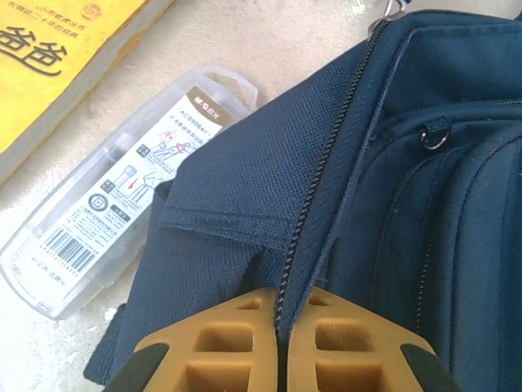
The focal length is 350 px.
[request] From the wrist camera, does the book show up left or right of the gripper?
[reply] left
[request] For the hand to aim right at the book, up or down according to its camera?
[reply] up
[request] How much more must the gripper move forward for its fingers to be level with the book?
[reply] 115mm
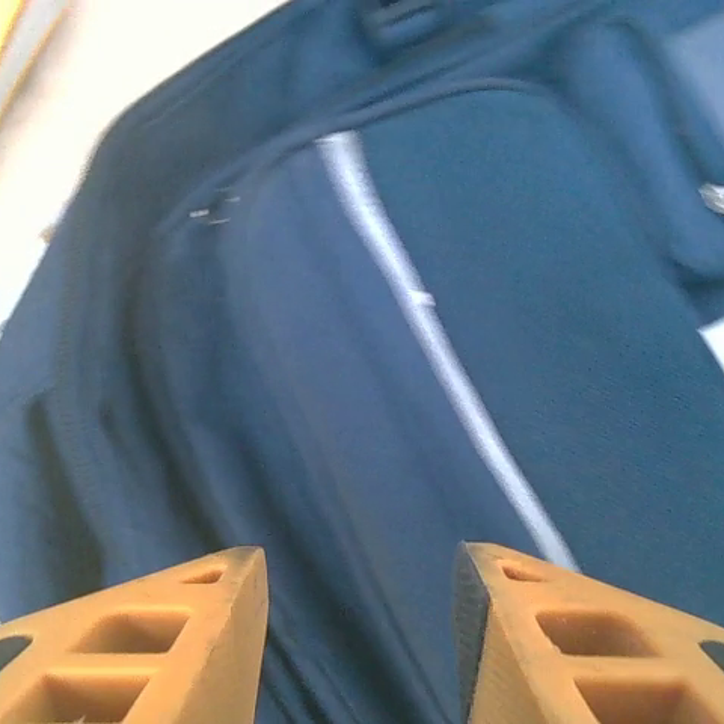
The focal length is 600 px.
[request] From the wrist camera, does the plastic buckle at pixel (x=395, y=23) show up left or right of the gripper?
[reply] right
[request] For the hand to aim right at the plastic buckle at pixel (x=395, y=23), up or down according to its camera?
[reply] up
[request] How much more must the gripper move forward for its fingers to be level with the plastic buckle at pixel (x=395, y=23)?
[reply] 202mm
